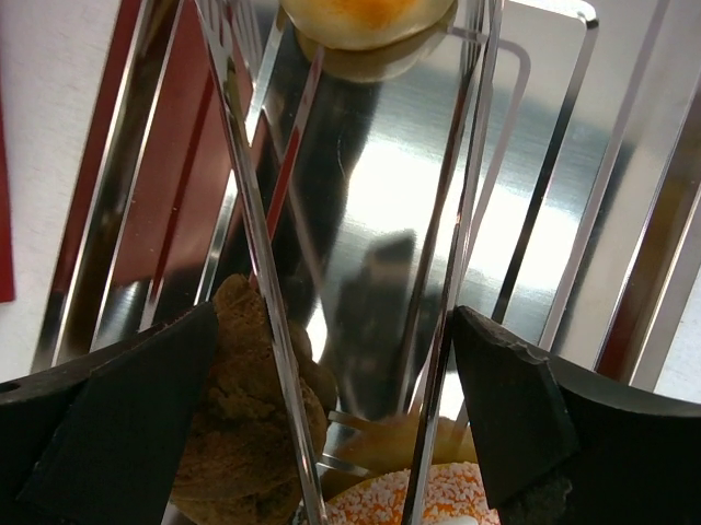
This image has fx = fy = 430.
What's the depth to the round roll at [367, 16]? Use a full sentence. The round roll at [367, 16] is at a depth of 0.154 m.
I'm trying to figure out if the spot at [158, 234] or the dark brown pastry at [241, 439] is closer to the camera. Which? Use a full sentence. Of the two, the spot at [158, 234] and the dark brown pastry at [241, 439], the one nearest the camera is the dark brown pastry at [241, 439].
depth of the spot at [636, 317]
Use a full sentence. The camera is separated from the spot at [636, 317] by 0.179 m.
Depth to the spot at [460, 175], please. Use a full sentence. The spot at [460, 175] lies at roughly 0.185 m from the camera.
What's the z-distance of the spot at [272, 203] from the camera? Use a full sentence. The distance between the lens and the spot at [272, 203] is 0.193 m.
